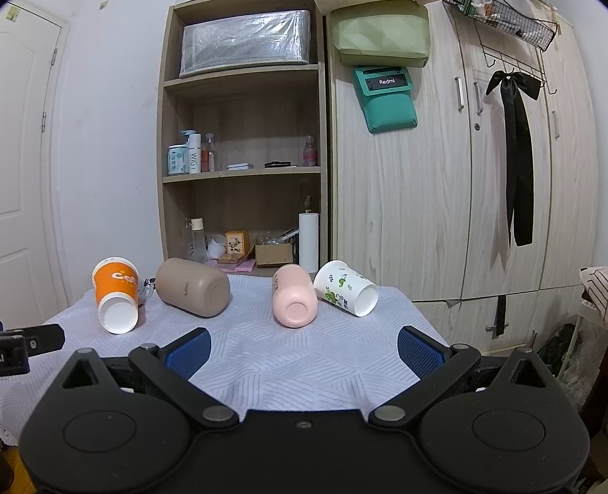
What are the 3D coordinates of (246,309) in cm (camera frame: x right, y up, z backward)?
(-8.5, -9.2, -41.7)

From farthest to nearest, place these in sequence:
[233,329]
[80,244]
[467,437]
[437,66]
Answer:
[80,244]
[437,66]
[233,329]
[467,437]

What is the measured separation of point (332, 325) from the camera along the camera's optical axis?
1.211 ft

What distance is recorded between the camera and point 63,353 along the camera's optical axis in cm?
25.5

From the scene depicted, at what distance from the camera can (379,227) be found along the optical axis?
0.717 metres

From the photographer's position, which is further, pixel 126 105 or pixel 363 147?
pixel 126 105

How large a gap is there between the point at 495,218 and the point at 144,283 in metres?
0.898

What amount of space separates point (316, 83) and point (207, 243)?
0.662 meters

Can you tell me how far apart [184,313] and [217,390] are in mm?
194

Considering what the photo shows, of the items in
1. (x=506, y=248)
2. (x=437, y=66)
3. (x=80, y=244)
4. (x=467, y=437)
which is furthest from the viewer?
(x=80, y=244)

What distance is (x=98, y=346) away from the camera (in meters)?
0.289

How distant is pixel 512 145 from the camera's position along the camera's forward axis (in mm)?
573

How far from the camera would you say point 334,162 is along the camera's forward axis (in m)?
0.688

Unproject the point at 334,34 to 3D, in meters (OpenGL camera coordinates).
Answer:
(0.071, 0.509, -0.553)

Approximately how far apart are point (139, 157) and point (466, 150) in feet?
4.040

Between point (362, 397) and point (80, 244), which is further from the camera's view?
point (80, 244)

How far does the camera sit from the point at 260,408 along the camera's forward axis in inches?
8.48

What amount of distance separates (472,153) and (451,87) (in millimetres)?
195

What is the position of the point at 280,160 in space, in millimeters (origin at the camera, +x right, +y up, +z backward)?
(-82, 312, -1008)

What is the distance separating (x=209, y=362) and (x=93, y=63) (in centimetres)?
158.6

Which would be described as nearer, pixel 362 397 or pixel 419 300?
pixel 362 397

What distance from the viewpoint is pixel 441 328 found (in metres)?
0.765

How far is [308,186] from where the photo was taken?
102.1 centimetres
